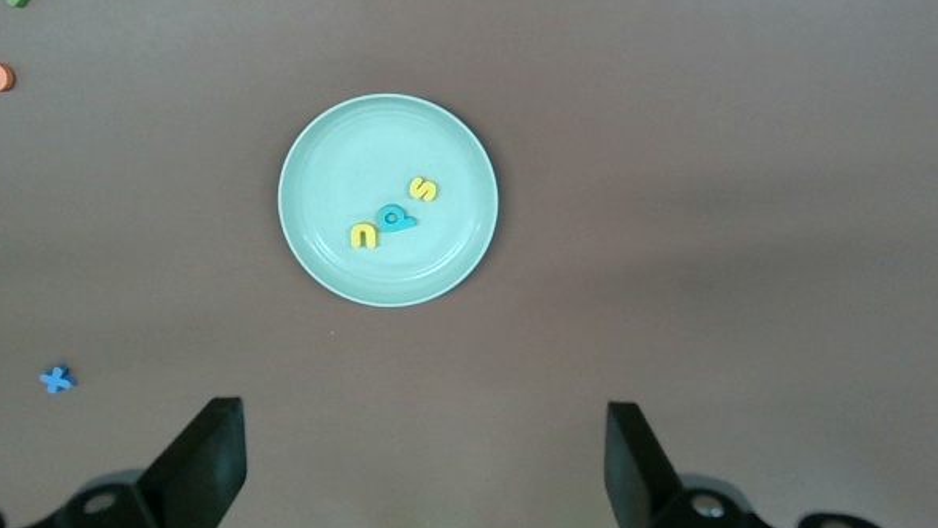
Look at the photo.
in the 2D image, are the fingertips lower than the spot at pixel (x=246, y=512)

No.

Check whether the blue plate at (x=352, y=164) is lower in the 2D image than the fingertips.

No.

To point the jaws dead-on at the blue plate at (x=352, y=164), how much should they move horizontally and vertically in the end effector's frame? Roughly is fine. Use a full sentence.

Move the gripper 10 centimetres to the left and 4 centimetres up.

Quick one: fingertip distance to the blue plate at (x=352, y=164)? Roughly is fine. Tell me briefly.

43 centimetres from the fingertips.

